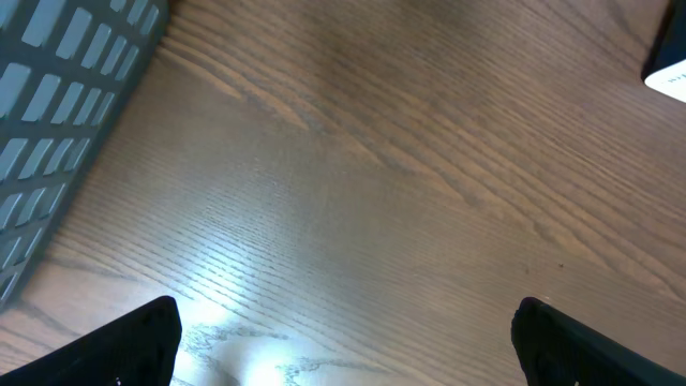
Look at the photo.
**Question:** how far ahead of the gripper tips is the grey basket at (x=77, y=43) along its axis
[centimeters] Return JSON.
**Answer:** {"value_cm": 13}

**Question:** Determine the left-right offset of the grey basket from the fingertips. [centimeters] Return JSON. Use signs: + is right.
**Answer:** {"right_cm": -14}

